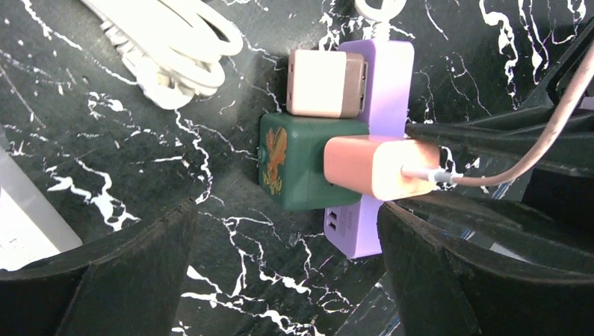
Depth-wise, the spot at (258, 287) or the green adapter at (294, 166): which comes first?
The green adapter at (294, 166).
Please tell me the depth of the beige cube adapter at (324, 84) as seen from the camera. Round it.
0.20 m.
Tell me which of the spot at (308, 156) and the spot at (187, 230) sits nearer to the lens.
The spot at (187, 230).
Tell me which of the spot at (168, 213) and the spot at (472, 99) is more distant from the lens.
The spot at (472, 99).
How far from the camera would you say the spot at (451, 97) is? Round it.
0.31 m.
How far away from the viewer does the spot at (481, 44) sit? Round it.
0.31 m.
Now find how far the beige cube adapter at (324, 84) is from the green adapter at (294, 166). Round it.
0.06 m.
